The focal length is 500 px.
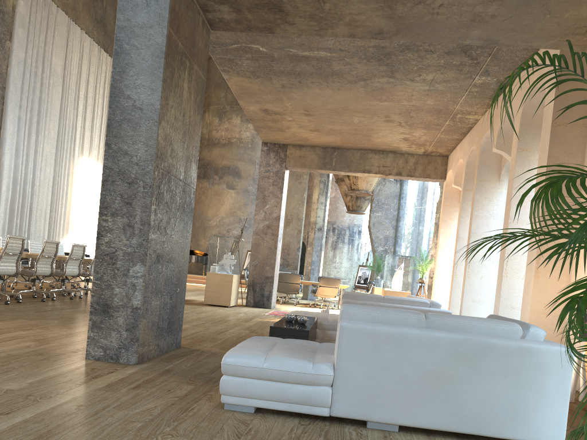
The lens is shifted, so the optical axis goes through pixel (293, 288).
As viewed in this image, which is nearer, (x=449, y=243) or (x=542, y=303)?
(x=542, y=303)

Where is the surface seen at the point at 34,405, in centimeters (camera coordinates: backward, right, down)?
(-279, -144, 65)

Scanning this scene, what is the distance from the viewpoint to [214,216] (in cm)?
2560

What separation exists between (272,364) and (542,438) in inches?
63.5

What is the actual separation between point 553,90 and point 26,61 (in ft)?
49.6

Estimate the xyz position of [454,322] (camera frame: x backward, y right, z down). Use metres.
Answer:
(-3.05, 0.98, 0.21)

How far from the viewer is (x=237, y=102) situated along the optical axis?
2532 cm

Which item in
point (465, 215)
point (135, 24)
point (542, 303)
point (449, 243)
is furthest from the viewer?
point (449, 243)

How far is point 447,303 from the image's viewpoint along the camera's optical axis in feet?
37.5

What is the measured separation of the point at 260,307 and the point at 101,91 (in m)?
13.0

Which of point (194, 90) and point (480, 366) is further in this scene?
point (194, 90)

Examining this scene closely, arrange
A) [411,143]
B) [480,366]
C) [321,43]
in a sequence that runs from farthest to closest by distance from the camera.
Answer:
[411,143] > [321,43] > [480,366]

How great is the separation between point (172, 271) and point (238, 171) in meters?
21.5

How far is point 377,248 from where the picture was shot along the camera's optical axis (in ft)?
58.6

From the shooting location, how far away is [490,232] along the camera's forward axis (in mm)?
8502

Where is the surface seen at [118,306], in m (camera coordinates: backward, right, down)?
(-4.13, -1.44, 0.15)

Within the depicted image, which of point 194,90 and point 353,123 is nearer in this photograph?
point 194,90

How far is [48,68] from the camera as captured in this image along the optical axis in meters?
16.1

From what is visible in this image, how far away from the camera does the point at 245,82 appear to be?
8086 mm

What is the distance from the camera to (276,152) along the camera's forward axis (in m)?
11.7

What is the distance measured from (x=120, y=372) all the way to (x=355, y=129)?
7.69 m

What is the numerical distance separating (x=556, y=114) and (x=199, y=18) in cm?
385

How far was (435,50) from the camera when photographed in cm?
632
